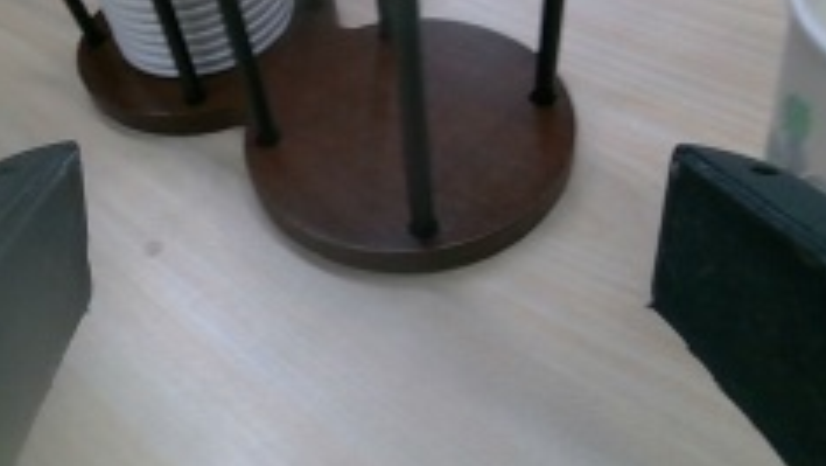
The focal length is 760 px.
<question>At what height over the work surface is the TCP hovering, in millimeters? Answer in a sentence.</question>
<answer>To bring its tips level with the work surface, the hand must descend 102 millimetres.</answer>
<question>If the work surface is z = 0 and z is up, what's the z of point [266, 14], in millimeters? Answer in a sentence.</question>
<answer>Measured up from the work surface, point [266, 14] is at 24 millimetres.</answer>
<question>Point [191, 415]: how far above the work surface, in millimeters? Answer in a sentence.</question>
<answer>Relative to the work surface, the height of point [191, 415] is 0 millimetres.</answer>
